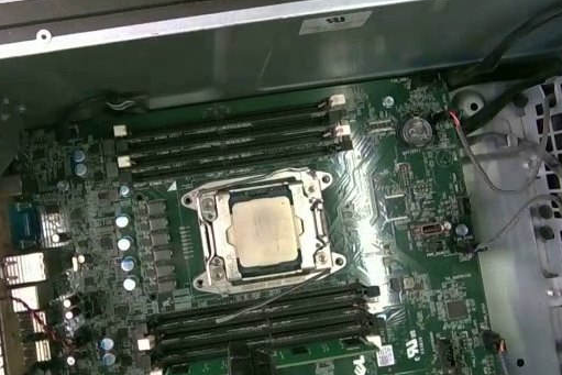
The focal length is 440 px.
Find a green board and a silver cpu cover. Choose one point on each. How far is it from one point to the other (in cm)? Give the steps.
Green board: at (392, 188), depth ≈ 29.7 cm
Silver cpu cover: at (262, 227), depth ≈ 28.6 cm
Offset across the image ≈ 9.3 cm
Depth offset = 29.7 - 28.6 = 1.1 cm
Straight-line distance = √(offset across the image² + depth offset²) = √(9.3² + 1.1²) = 9.4 cm
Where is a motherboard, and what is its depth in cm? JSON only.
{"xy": [184, 216], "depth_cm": 29.1}
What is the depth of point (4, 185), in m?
0.266
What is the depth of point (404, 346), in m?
0.290
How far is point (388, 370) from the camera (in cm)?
28.8
